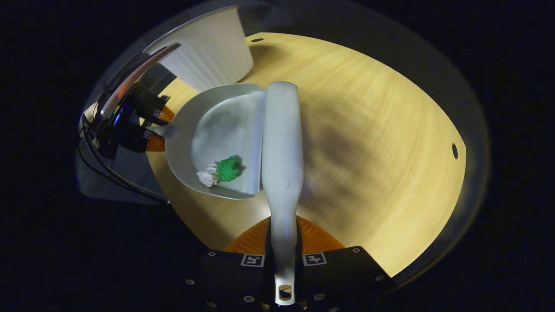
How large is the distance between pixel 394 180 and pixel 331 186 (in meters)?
0.112

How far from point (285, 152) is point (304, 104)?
0.461 ft

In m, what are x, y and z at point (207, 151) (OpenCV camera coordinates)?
(-0.111, -0.015, 0.197)

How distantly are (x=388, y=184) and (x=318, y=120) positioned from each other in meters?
0.158

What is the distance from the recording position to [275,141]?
107mm

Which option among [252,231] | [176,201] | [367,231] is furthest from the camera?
[176,201]

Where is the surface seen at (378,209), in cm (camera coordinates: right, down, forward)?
(14.9, 8.4, 15.5)

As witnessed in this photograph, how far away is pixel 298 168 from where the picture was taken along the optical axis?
10.4 centimetres

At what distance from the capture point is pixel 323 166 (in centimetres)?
18.0

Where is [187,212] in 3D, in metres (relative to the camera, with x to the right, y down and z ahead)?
(-0.162, 0.107, 0.192)

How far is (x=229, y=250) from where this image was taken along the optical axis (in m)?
0.073

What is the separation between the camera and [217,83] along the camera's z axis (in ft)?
0.662

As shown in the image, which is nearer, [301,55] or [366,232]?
[366,232]

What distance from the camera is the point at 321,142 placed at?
0.187 meters

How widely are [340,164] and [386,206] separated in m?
0.113

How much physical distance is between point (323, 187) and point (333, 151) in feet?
0.194

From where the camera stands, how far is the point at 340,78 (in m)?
0.205

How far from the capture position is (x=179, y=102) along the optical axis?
24.2 cm

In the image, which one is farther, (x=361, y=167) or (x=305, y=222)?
(x=361, y=167)

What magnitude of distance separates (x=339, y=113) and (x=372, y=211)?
0.177m

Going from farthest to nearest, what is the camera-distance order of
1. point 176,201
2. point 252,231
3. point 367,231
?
point 176,201 → point 367,231 → point 252,231

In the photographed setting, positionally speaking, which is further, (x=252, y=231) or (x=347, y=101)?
(x=347, y=101)

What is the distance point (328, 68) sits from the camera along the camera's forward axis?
0.214 meters
